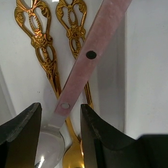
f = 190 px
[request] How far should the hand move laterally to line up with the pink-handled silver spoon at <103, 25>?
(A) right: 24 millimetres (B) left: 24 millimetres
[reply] (A)
